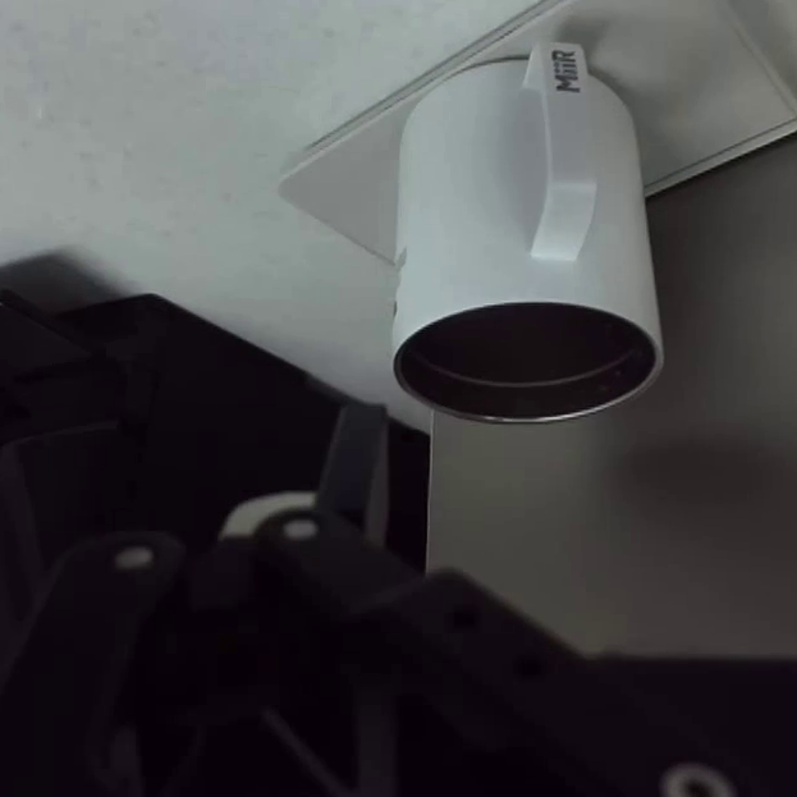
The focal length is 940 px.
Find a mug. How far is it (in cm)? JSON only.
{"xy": [475, 196], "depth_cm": 27.8}
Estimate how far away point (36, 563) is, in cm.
40.8
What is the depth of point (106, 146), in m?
0.383
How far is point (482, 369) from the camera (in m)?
0.326
